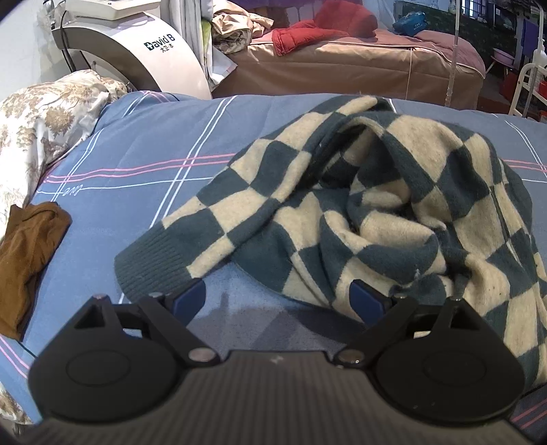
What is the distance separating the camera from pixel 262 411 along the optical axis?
0.041 metres

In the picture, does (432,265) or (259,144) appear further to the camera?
(259,144)

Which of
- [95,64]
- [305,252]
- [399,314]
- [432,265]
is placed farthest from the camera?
[95,64]

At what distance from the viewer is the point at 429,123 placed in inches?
5.98

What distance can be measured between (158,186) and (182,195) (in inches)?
1.95

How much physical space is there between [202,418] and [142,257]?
0.217m

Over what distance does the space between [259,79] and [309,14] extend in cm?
107.8

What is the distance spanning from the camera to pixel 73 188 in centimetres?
36.2

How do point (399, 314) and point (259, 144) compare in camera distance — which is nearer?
point (399, 314)

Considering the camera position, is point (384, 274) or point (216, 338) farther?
point (216, 338)

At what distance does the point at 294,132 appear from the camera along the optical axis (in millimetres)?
246

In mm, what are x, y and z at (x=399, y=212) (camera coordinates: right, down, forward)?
(94, -6, 177)

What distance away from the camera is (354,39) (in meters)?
0.849

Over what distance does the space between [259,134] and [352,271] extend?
0.270m

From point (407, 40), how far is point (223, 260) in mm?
1299

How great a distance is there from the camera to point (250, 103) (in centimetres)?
43.2

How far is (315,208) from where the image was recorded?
208 millimetres

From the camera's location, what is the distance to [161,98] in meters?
0.540

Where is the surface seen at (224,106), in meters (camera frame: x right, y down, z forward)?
(-0.098, -0.212, 0.438)

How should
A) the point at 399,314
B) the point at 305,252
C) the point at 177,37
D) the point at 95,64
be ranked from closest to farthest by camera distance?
the point at 399,314
the point at 305,252
the point at 95,64
the point at 177,37

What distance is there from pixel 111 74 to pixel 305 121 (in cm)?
74.6

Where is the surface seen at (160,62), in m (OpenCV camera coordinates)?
(-0.371, -0.502, 0.635)

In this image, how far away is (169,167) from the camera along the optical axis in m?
0.346
